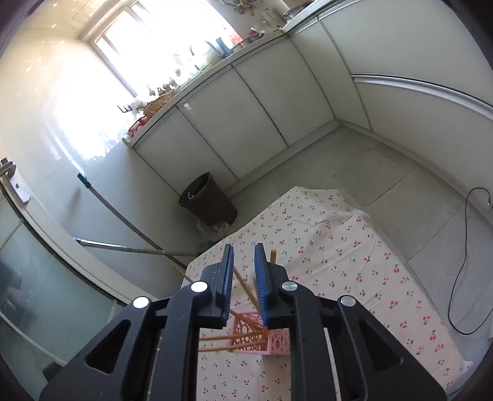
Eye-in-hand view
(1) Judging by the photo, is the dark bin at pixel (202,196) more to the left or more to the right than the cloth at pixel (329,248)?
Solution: left
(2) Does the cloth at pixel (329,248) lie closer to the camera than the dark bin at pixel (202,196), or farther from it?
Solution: closer
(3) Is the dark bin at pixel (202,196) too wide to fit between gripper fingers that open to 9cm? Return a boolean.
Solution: true
